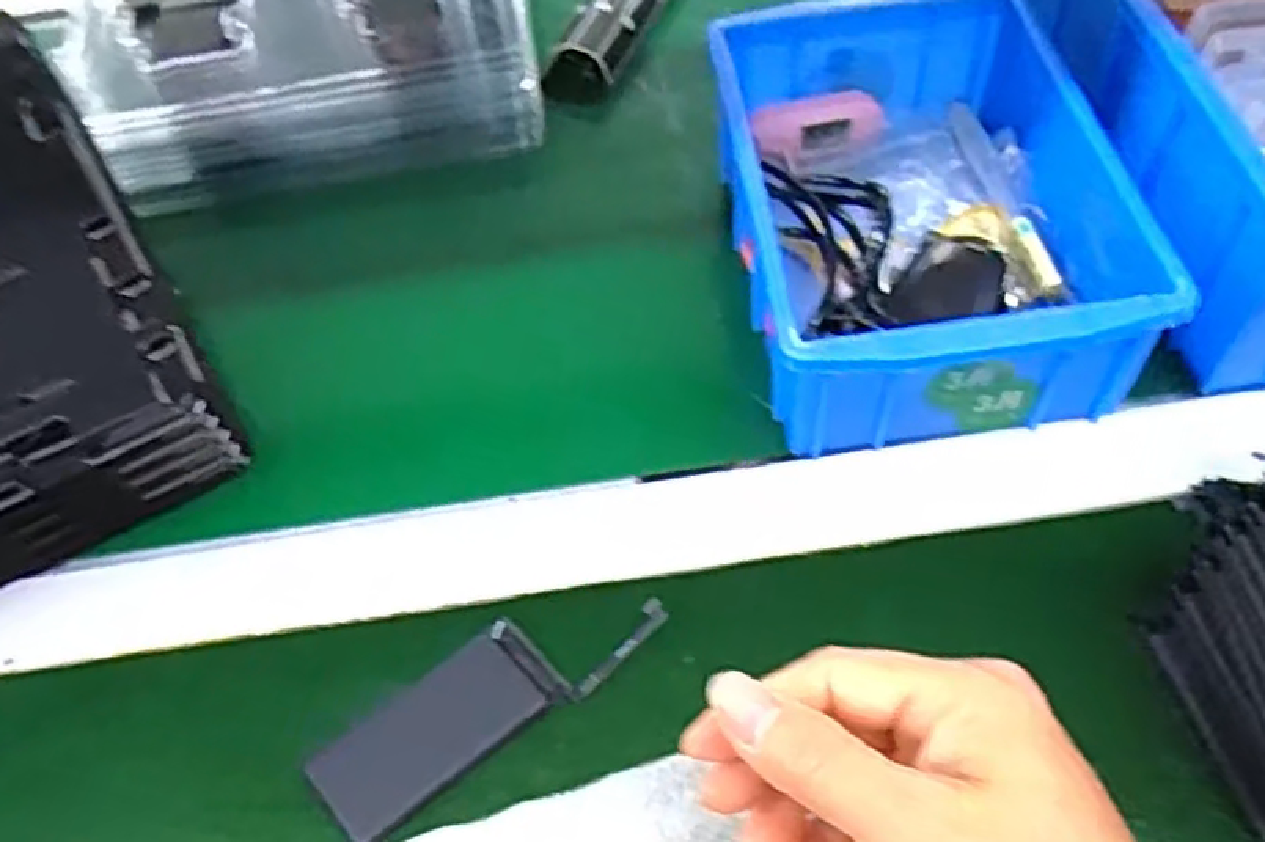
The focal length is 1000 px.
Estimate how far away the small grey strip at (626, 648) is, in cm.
33.3
